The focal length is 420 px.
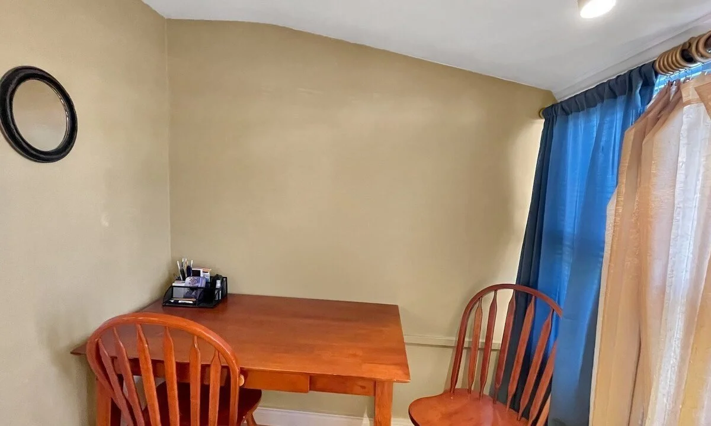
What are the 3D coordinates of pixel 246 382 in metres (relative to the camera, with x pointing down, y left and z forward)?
(0.61, 0.39, 1.50)

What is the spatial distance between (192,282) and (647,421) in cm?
190

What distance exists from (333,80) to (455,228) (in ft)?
3.21

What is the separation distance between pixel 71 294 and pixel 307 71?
4.68 ft

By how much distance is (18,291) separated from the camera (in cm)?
134

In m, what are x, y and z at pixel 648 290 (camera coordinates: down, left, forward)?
(0.21, -0.79, 1.13)

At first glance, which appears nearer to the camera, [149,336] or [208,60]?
[149,336]

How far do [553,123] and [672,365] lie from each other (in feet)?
3.94

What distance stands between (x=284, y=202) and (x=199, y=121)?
0.61 metres

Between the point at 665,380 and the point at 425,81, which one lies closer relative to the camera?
the point at 665,380

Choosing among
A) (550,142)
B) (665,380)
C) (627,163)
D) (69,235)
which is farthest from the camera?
(550,142)

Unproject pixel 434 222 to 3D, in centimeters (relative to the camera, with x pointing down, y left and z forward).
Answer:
(5, -41, 217)

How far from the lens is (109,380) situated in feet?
4.69

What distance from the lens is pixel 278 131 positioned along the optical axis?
7.10 feet

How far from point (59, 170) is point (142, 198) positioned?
1.70ft

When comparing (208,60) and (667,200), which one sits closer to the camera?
(667,200)

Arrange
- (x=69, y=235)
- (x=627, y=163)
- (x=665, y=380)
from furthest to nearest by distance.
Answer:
(x=69, y=235)
(x=627, y=163)
(x=665, y=380)

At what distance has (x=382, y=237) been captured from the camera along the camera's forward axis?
219 cm

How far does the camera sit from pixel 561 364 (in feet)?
5.10

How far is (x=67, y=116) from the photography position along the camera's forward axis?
151 centimetres

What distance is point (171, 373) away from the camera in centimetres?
133

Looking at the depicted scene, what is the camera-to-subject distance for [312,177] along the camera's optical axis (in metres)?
2.18

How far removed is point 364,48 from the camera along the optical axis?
6.92 feet
